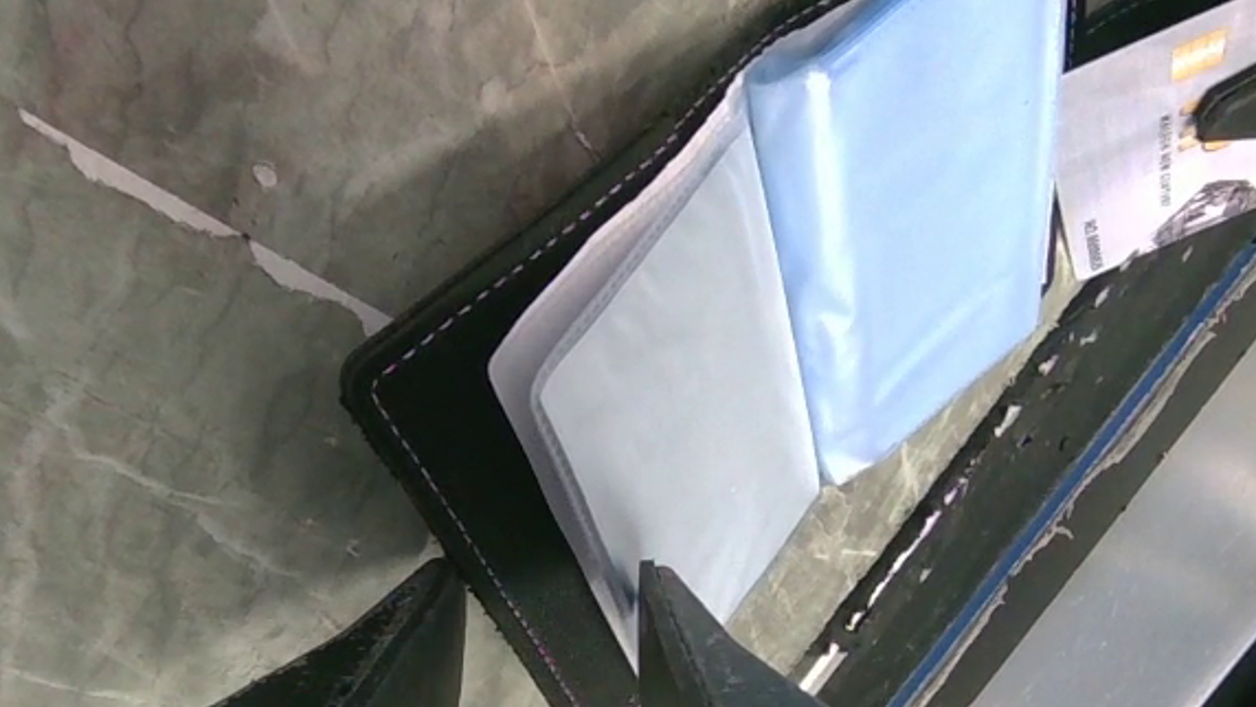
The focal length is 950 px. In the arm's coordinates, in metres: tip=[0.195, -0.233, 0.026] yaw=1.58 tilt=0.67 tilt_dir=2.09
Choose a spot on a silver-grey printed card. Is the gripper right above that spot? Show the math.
Silver-grey printed card: pixel (1175, 150)
Where the gripper would land: (538, 571)
Error right in the image ≈ 0.155 m
Error up in the image ≈ 0.046 m
Image right, in the arm's axes = (cos(yaw), sin(yaw)) = (cos(1.58), sin(1.58)) = (-0.009, 1.000)
Image up, in the arm's axes = (-sin(yaw), cos(yaw)) = (-1.000, -0.009)
Move = error right · image right + error up · image up = 0.155 · (-0.009, 1.000) + 0.046 · (-1.000, -0.009) = (-0.047, 0.155) m
Goal = tip + move = (0.195, -0.233) + (-0.047, 0.155) = (0.148, -0.078) m
Distance to move = √((-0.047)² + 0.155²) = 0.162 m
Lined up (within 0.02 m)? 0.162 ≥ 0.02, so no
